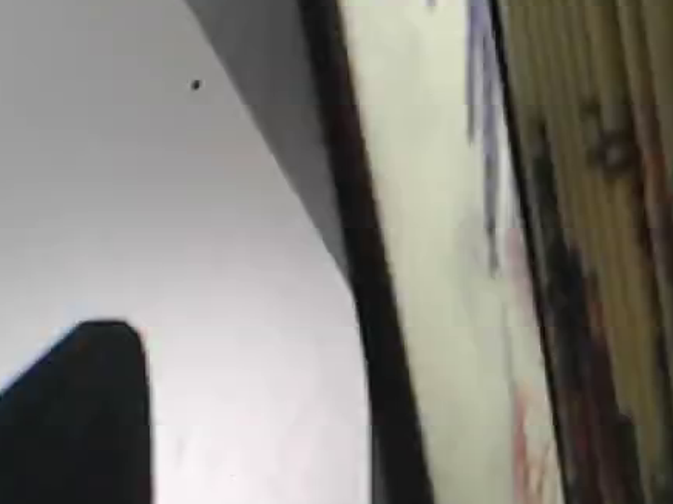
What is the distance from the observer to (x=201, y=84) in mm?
551

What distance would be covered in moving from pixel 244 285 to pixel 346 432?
154 mm

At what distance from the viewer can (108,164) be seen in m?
0.448

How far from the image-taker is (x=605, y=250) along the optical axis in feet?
0.563

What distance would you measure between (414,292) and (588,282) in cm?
4.2

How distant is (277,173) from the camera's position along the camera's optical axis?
641mm

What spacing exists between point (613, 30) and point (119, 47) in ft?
1.056

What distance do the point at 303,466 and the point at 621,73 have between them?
465 millimetres

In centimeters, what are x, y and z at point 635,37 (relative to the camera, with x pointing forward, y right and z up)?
(16.9, 3.7, 2.6)

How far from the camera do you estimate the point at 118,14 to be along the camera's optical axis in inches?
18.54

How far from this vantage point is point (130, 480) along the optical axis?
0.378 ft

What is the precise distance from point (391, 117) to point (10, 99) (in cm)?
27.0

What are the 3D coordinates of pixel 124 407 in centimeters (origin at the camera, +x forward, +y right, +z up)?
(11.0, -1.6, -1.2)

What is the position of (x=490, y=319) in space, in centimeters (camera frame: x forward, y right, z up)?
(15.3, 1.7, -0.7)

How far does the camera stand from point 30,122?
396 millimetres

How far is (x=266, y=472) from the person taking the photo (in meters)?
0.567

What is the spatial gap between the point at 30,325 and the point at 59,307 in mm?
19

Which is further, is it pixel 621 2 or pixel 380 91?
pixel 621 2

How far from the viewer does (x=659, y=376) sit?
0.172 meters
